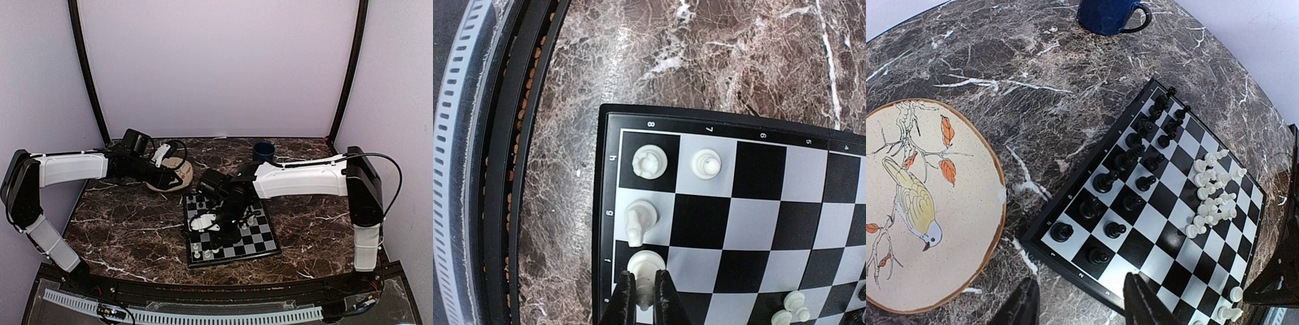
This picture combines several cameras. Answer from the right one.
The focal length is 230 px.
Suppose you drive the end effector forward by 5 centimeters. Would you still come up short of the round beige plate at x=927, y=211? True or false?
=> True.
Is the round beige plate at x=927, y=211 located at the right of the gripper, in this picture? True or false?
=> False.
